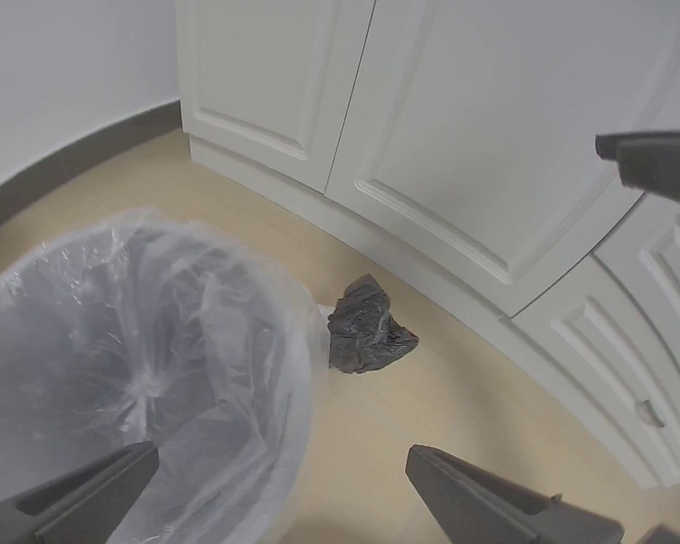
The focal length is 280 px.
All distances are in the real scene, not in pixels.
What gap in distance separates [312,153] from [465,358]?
45.8cm

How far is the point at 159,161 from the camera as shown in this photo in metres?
0.610

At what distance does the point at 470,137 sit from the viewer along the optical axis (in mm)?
344

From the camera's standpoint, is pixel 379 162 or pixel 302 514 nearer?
pixel 302 514

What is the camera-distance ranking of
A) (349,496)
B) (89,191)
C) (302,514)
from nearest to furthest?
(302,514) < (349,496) < (89,191)

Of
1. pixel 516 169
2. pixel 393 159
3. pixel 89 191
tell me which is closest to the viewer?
pixel 516 169

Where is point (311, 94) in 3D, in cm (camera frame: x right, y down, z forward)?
(-3.4, -28.3, 40.4)

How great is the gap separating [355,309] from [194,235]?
18.3 centimetres

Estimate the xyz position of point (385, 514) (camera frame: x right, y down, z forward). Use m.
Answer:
(0.076, 0.310, 0.279)

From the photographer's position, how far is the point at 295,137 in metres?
0.465

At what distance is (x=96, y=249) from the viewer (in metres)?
0.143

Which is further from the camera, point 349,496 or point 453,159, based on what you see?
point 453,159

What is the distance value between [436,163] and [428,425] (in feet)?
1.257

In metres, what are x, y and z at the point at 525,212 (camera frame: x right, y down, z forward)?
(0.262, -0.088, 0.363)

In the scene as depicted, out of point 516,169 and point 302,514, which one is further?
point 516,169

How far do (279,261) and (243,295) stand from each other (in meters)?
0.339

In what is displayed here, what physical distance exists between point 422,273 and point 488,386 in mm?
245

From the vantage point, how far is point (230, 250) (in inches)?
6.41

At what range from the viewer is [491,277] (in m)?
0.440

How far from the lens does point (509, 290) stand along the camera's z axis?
43.7 cm

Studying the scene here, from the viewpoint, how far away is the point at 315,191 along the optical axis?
1.731 ft

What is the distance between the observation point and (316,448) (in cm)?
31.0

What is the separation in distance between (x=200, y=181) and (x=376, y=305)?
54.2 cm
